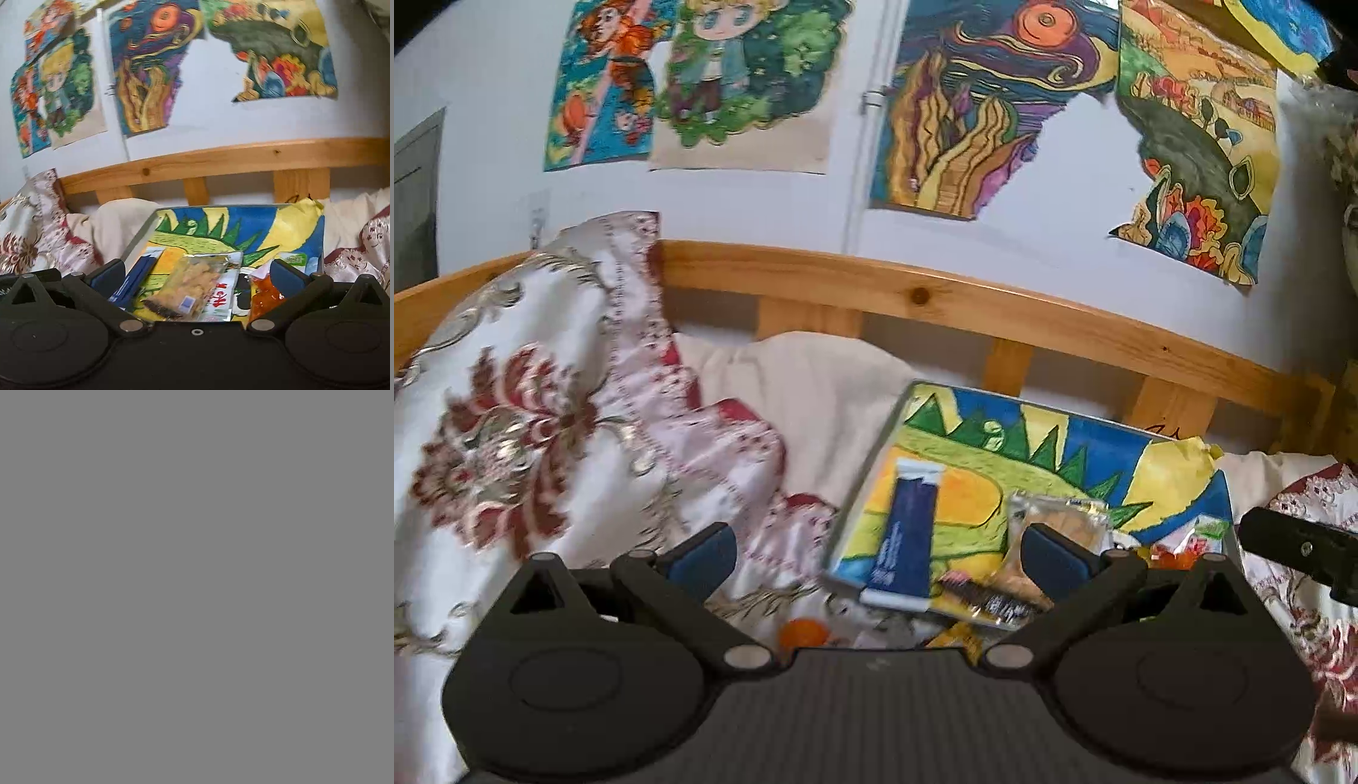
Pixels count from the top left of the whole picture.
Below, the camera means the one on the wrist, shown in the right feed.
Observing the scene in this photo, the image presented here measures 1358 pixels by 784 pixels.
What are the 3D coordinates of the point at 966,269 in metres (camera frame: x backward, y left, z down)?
(-0.494, -0.101, -0.175)

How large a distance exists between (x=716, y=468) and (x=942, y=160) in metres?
0.401

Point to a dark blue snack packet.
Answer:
(907,531)

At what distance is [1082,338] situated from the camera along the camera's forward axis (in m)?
0.438

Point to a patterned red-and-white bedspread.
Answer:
(545, 410)

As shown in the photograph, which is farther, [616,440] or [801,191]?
[801,191]

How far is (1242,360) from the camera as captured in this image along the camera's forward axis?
40.9 centimetres

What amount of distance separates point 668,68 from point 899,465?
602mm

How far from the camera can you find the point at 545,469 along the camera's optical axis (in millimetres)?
251

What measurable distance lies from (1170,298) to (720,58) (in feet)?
2.141

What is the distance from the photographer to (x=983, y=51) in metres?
0.374

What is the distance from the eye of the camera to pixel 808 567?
1.106ft

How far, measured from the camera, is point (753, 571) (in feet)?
1.063

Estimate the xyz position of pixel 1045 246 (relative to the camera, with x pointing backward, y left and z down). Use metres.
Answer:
(-0.468, -0.193, -0.201)

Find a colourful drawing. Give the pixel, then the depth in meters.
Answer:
(1051, 447), 0.438 meters

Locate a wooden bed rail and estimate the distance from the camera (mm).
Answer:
[936,303], 450 mm

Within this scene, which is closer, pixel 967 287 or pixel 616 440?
pixel 616 440

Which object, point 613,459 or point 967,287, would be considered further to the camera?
point 967,287

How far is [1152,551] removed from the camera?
0.304 m

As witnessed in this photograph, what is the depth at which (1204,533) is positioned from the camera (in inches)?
11.56

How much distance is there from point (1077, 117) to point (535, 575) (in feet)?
1.911
